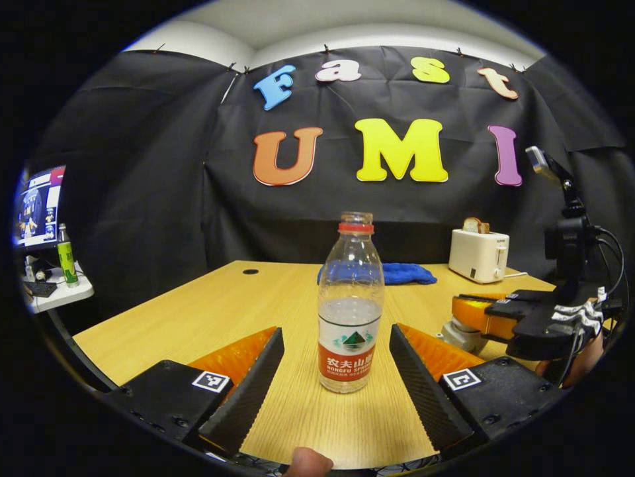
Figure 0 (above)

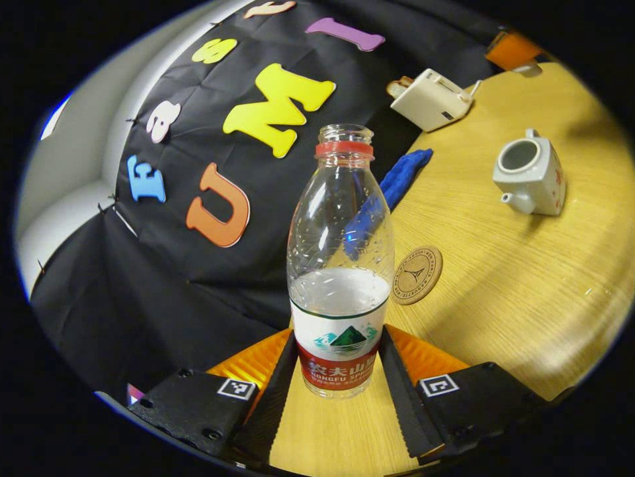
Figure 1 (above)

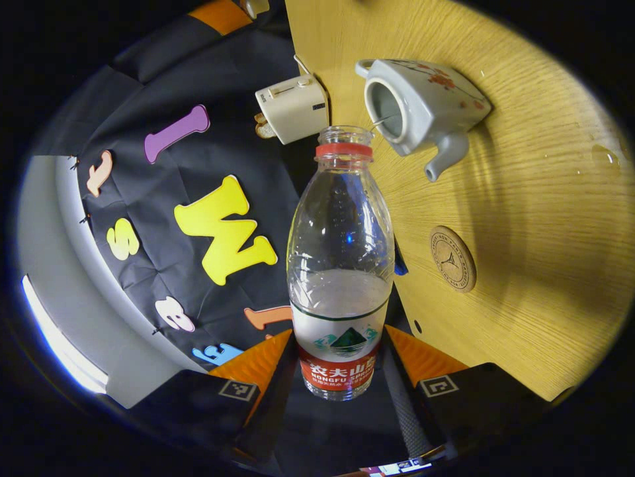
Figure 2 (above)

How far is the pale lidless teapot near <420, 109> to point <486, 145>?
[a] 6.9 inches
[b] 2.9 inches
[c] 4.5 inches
b
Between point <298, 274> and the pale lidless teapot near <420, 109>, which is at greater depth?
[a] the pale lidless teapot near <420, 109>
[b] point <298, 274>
b
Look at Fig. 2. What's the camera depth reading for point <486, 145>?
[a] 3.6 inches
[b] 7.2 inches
a
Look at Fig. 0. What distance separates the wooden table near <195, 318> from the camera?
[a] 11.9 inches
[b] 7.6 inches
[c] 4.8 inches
a
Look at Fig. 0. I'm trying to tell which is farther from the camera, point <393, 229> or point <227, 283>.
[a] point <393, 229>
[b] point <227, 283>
a
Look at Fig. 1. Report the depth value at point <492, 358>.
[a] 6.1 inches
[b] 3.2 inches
b
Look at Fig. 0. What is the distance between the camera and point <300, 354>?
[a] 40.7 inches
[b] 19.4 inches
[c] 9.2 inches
c
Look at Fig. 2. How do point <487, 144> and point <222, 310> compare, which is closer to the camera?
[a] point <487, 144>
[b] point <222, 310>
a
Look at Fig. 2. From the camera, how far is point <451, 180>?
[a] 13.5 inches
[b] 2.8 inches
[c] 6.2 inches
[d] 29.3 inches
c
